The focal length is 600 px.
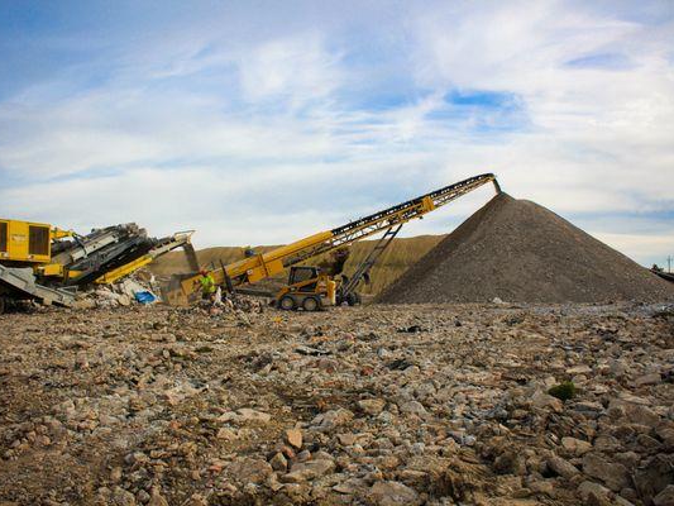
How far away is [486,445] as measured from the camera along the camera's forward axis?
4.58m

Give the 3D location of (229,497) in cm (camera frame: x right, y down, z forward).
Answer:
(-73, 166, 402)

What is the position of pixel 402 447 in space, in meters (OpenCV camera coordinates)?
(0.52, 1.53, 4.69)

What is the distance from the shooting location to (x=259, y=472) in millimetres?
4370

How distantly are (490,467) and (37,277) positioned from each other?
624 inches

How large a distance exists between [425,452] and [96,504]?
2390 millimetres

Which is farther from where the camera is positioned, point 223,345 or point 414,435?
point 223,345

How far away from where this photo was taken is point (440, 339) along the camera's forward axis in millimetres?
10264

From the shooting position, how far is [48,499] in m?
4.09

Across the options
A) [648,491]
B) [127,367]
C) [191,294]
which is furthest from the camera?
[191,294]

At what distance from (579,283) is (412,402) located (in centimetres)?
1672

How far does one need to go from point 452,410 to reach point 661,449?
185 cm

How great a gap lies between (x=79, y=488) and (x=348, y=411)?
237 centimetres

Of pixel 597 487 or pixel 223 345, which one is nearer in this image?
pixel 597 487

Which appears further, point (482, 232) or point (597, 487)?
point (482, 232)

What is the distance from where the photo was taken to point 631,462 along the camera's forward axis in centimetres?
415

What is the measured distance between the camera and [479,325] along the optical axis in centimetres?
1217

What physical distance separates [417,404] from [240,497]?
2.19 m

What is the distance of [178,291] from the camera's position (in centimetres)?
1842

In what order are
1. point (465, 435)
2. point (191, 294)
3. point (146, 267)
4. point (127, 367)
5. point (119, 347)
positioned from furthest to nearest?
point (146, 267), point (191, 294), point (119, 347), point (127, 367), point (465, 435)

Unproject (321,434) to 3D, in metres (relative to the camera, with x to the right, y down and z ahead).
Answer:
(-0.13, 1.54, 5.05)

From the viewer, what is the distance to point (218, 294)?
1689cm

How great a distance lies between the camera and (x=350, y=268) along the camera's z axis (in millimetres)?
49556
